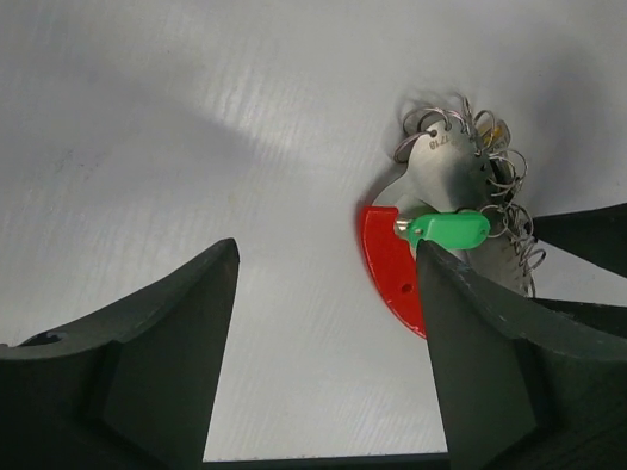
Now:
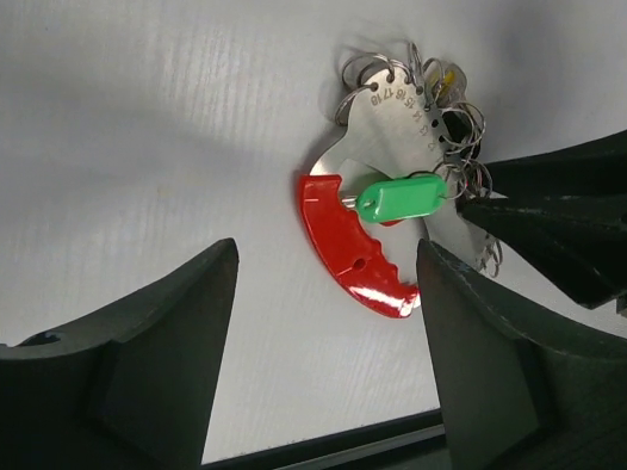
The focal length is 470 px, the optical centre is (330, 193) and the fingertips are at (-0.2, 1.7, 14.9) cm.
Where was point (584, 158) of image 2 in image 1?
out of view
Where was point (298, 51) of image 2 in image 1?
[365, 95]
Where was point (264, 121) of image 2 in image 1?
[329, 150]
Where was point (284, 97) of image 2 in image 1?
[350, 132]
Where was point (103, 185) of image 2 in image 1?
[184, 185]
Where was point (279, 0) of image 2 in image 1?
[355, 52]
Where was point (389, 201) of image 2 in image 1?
[436, 231]
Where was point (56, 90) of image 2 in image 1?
[163, 100]
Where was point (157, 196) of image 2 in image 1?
[227, 201]
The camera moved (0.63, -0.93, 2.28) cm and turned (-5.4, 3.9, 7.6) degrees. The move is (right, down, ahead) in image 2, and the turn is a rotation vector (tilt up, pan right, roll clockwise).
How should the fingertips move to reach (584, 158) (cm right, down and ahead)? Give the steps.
In image 1: out of view, so can't triangulate
Estimated depth ≈ 22.3 cm
Right of the camera ≈ 12.2 cm
Down from the camera ≈ -1.7 cm
From the fingertips = (right, down, depth) − fingertips = (12.2, -1.7, 22.3) − (-0.2, 1.7, 14.9) = (12.4, -3.4, 7.4) cm
Between the fingers? no
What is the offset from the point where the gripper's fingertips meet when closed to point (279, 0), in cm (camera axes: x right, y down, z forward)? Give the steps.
In image 1: (355, 52)
Lens distortion: small
Without the rotation = (355, 52) rotated by (5.4, -3.9, -7.6) degrees = (301, 2)
Disparity in x = 301 − 279 = 22 px
Pixels from centre = 301 − 330 = -29 px
Depth = (focal length × move right − pixels from centre × move ahead) / disparity = (470 × 0.63 − (-29) × 2.28) / 22 = (296.1 − (-66.12)) / 22 = 362.22 / 22 = 16.5 cm
Right of the camera = (x − centre x) × depth / focal length = (279 − 330) × 16.5 / 470 = -1.8 cm
Down from the camera = (y − centre y) × depth / focal length = (0 − 193) × 16.5 / 470 = -6.8 cm
From the fingertips = (right, down, depth) − fingertips = (-1.8, -6.8, 16.5) − (-0.2, 1.7, 14.9) = (-1.6, -8.5, 1.6) cm
Between the fingers? no
